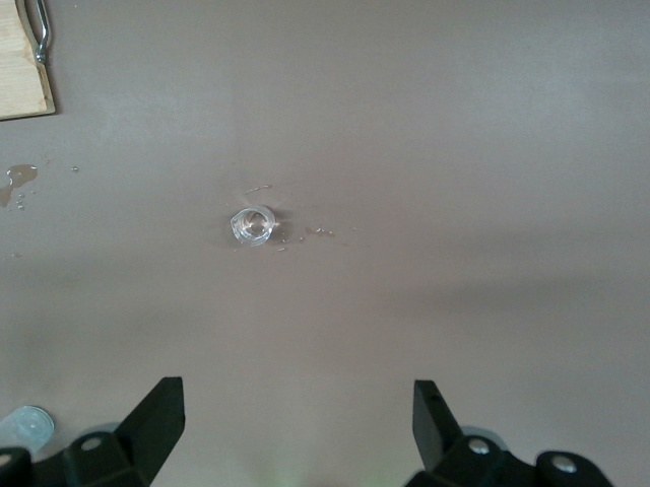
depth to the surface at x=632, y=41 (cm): 50.6
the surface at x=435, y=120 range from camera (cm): 52.9
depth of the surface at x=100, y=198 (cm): 55.6
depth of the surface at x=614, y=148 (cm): 53.6
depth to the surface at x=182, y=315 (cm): 59.4
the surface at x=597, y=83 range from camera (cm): 51.7
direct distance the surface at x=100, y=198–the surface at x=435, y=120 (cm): 48.1
